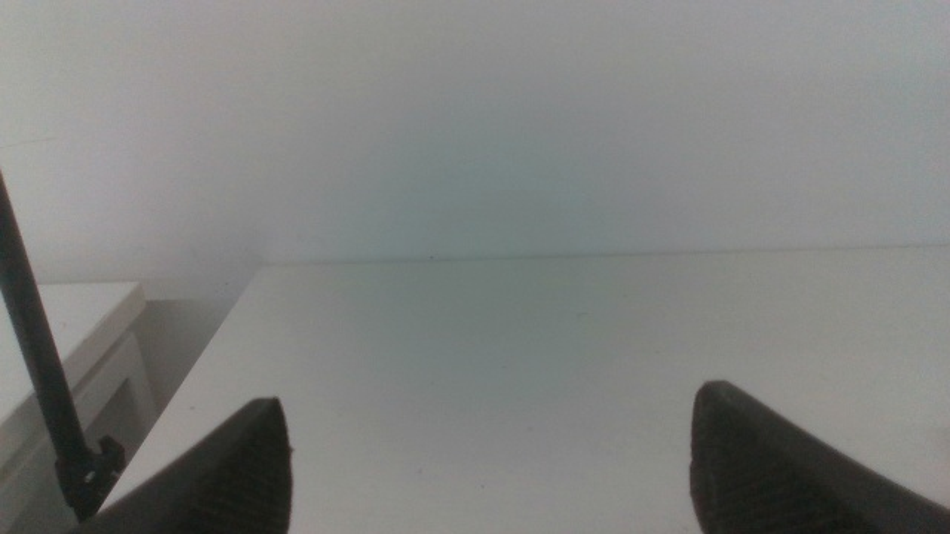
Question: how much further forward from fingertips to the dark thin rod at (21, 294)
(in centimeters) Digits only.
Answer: 28.8

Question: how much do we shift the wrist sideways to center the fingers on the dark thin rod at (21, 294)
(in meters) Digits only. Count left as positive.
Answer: 0.286

